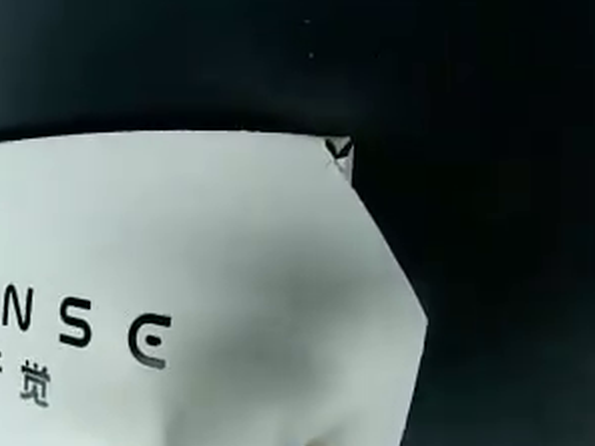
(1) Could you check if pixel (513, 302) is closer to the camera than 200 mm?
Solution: Yes.
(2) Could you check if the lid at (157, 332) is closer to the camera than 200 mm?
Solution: Yes.
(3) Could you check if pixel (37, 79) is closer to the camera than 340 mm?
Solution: Yes.
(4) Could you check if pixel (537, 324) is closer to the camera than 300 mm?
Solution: Yes.
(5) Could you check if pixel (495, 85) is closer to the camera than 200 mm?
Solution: Yes.
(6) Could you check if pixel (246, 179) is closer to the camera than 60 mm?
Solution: No.
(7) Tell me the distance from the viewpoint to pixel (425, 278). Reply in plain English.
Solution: The depth at pixel (425, 278) is 154 mm.
